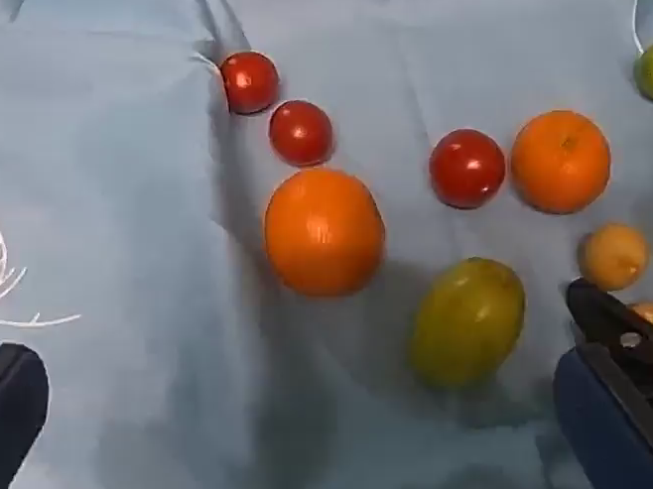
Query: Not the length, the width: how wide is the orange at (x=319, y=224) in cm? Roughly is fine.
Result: About 4 cm
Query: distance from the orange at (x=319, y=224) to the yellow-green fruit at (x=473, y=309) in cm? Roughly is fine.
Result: About 6 cm
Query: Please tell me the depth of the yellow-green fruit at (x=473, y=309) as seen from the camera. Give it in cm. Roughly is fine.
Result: About 18 cm
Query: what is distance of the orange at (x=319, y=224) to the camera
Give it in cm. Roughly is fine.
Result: About 20 cm
